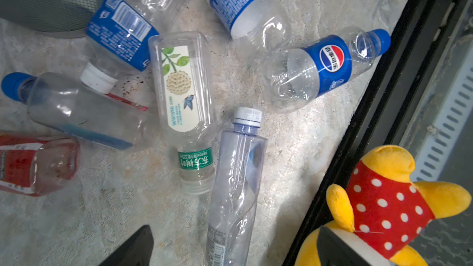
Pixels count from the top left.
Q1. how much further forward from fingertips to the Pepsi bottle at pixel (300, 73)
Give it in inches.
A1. 4.8 inches

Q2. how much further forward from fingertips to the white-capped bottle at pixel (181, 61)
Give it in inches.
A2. 4.9 inches

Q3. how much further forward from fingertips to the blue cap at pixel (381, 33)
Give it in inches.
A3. 6.7 inches

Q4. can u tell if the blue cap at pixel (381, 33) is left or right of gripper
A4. Right

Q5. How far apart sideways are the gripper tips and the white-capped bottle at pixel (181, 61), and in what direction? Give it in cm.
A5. 4.9 centimeters left

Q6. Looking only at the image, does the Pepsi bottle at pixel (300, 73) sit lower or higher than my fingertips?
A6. Higher

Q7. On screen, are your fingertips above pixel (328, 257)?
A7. Yes

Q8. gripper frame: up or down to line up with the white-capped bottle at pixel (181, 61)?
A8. Up

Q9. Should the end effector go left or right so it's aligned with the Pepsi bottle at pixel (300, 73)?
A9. Right

